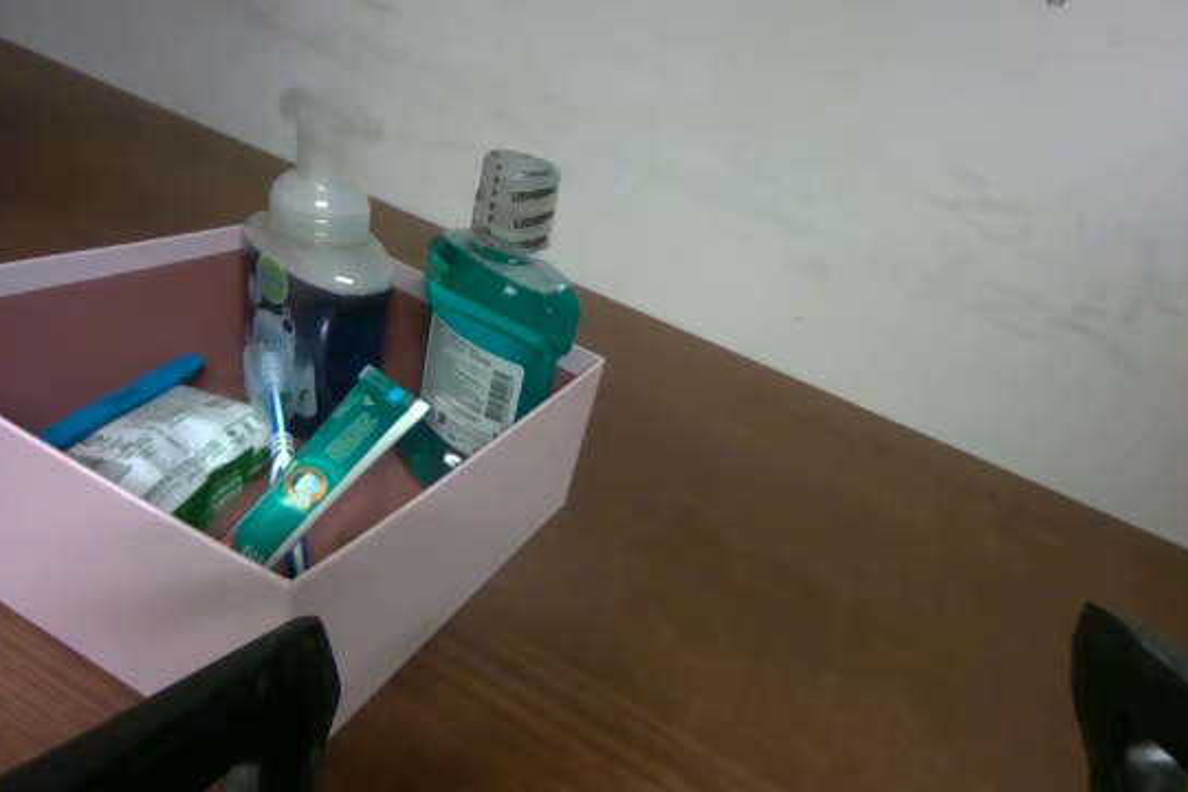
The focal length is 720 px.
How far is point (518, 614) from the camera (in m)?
0.320
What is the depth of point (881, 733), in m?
0.323
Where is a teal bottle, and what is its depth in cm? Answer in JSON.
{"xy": [504, 306], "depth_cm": 29.8}
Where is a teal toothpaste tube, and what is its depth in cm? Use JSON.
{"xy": [379, 410], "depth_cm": 32.5}
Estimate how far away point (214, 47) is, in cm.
70.3
